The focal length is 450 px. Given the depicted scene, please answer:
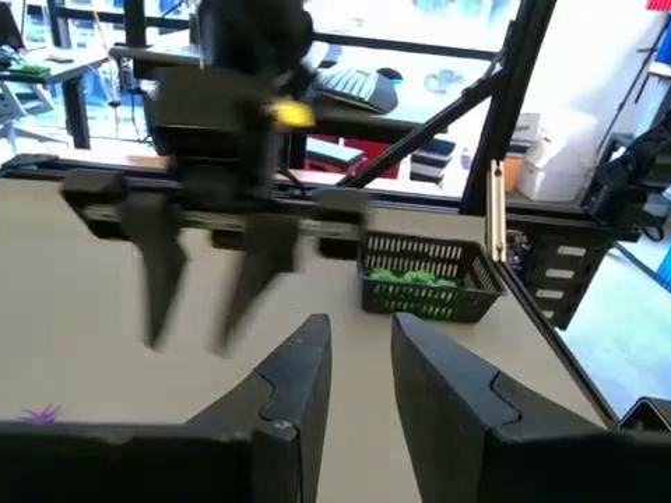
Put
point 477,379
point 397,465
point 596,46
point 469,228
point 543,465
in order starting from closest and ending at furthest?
point 543,465
point 477,379
point 397,465
point 469,228
point 596,46

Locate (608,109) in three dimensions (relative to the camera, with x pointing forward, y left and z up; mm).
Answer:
(3010, -1741, 908)

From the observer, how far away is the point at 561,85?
2965mm

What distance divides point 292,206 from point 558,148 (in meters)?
3.095

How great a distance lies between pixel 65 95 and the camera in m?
2.020

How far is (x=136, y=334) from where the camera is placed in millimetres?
420

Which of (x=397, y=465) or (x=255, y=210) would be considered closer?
(x=255, y=210)

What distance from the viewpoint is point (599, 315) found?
2056 millimetres

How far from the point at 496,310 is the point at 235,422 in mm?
530

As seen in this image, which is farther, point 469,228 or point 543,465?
point 469,228

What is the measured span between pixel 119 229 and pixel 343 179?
0.469 metres

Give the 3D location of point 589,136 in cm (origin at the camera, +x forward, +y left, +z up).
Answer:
(298.3, -160.6, 73.3)

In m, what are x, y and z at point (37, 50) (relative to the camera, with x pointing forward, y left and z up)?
(2.035, 1.412, 0.949)

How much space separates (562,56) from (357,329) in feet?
9.972

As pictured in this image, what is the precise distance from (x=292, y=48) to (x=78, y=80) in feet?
7.283

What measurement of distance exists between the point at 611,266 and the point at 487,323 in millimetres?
2355

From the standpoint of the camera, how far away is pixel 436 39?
9.274 ft

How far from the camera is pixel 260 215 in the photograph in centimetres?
24.4

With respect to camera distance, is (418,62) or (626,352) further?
(418,62)

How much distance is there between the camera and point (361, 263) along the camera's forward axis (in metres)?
0.519

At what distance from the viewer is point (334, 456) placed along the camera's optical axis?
342 mm

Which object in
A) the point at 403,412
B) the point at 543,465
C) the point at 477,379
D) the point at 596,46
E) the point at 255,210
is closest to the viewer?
the point at 543,465

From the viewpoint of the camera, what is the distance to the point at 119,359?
0.391 m
